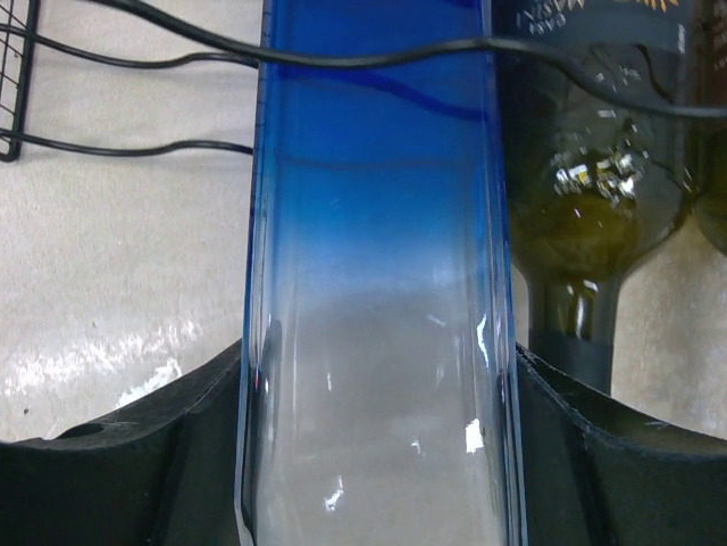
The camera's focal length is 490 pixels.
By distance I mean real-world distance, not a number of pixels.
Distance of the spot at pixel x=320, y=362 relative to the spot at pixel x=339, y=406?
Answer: 1.2 centimetres.
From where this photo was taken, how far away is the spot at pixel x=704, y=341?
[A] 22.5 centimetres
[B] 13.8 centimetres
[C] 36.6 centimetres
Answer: A
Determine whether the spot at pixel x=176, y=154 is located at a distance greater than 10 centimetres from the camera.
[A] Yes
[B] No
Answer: A
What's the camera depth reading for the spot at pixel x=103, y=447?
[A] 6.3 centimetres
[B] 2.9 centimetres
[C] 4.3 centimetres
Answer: A
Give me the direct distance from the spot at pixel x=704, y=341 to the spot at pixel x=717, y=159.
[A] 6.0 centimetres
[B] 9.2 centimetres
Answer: B
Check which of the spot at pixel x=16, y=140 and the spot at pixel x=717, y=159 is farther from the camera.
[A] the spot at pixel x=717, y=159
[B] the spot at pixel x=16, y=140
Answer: B
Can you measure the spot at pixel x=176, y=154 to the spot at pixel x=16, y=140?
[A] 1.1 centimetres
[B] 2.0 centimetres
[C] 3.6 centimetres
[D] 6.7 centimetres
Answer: D
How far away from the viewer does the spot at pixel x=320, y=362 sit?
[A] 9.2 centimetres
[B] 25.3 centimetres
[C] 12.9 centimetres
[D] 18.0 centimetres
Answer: C
